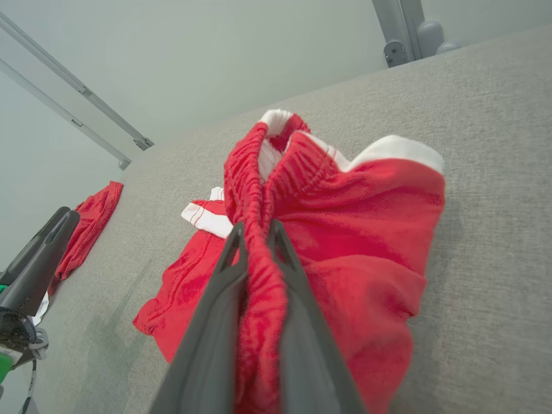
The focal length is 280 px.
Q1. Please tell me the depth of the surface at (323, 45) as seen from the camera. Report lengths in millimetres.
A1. Maybe 586 mm.

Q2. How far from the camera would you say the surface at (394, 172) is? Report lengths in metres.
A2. Its depth is about 0.130 m.

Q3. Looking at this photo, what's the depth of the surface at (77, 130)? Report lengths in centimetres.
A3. Somewhere near 94.7 cm.

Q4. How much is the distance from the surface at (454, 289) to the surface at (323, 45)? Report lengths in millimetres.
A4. I get 572 mm.

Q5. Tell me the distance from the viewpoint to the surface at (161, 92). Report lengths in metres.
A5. About 0.862 m.

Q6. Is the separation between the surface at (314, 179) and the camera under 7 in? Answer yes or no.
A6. Yes.

